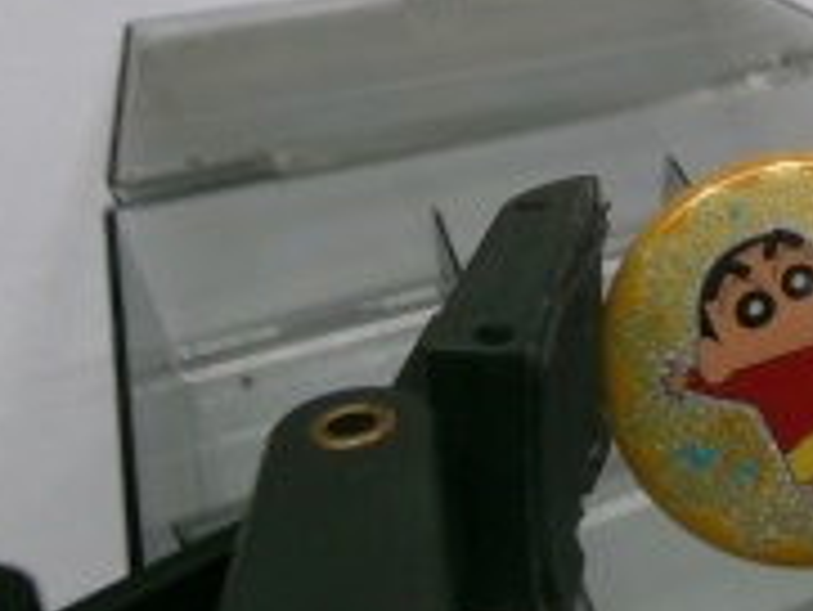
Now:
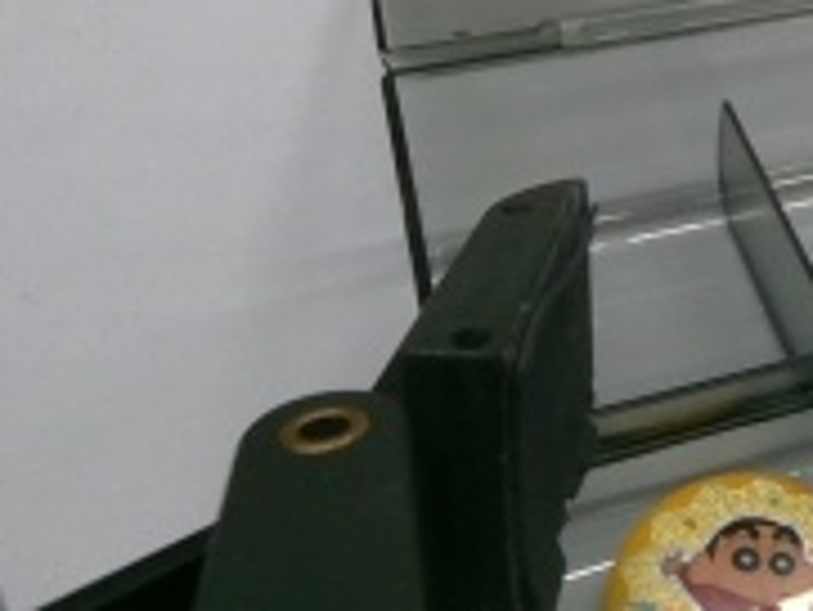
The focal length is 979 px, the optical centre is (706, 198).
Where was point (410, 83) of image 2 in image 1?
[132, 214]
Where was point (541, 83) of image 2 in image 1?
[261, 205]
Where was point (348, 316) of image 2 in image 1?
[90, 422]
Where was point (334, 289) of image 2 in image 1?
[79, 398]
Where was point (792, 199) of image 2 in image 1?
hidden
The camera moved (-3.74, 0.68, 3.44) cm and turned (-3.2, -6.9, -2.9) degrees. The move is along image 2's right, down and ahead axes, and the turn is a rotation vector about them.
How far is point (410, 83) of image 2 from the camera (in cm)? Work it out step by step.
Same point in image 1: (132, 214)
Lens distortion: small
Corrected for the turn = (132, 214) rotated by (3.2, 6.9, 2.9) degrees = (281, 135)
Disparity in x = 281 - 410 = -129 px
Pixels from centre = 281 - 706 = -425 px
Depth = (focal length * move right - pixels from centre * move ahead) / disparity = (979 * (-3.74) - (-425) * 3.44) / (-129) = (-3661.46 - (-1462)) / (-129) = -2199.46 / (-129) = 17.1 cm
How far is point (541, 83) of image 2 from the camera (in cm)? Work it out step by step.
Same point in image 1: (261, 205)
Lens distortion: small
Corrected for the turn = (261, 205) rotated by (3.2, 6.9, 2.9) degrees = (397, 133)
Disparity in x = 397 - 541 = -144 px
Pixels from centre = 397 - 706 = -309 px
Depth = (focal length * move right - pixels from centre * move ahead) / disparity = (979 * (-3.74) - (-309) * 3.44) / (-144) = (-3661.46 - (-1062.96)) / (-144) = -2598.5 / (-144) = 18.0 cm
